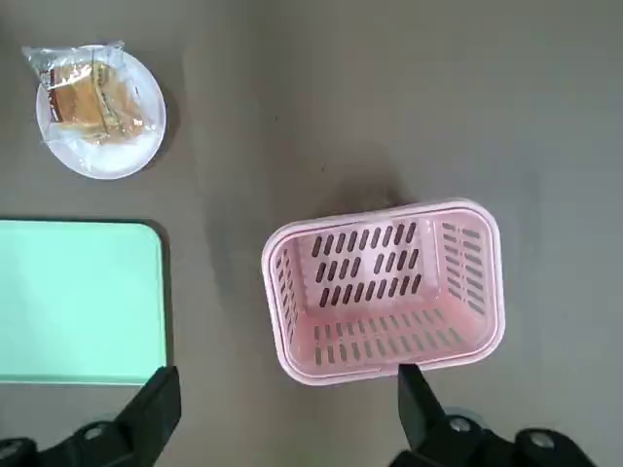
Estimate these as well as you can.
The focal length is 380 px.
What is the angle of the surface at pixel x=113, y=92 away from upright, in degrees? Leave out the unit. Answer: 4
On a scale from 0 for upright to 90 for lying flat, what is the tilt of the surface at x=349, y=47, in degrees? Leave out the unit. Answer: 90
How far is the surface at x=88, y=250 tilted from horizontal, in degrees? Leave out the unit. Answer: 0
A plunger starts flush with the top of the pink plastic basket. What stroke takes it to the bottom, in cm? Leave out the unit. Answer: 15
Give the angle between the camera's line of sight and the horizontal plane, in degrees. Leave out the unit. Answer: 81
